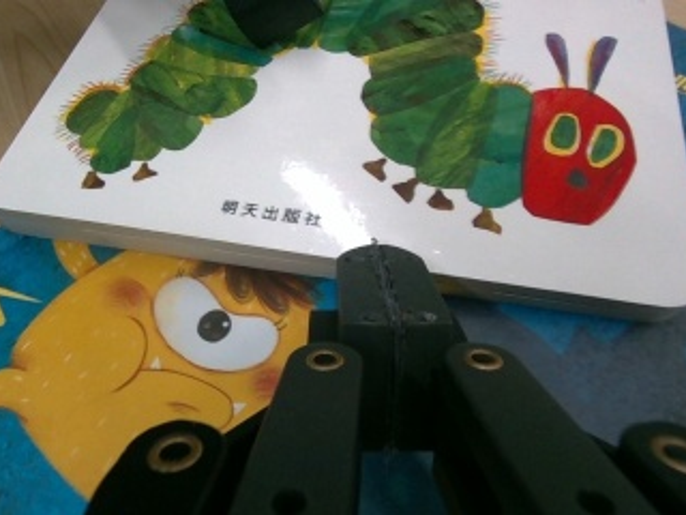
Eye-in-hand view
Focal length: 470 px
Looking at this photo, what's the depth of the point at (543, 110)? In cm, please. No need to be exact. 11 centimeters
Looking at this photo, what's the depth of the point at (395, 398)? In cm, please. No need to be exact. 7 centimeters
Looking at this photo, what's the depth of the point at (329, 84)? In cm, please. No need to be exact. 13 centimeters
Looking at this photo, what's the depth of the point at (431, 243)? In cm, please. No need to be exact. 9 centimeters
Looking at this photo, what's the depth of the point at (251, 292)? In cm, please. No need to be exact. 12 centimeters
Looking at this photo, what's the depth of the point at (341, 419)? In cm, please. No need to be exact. 6 centimeters
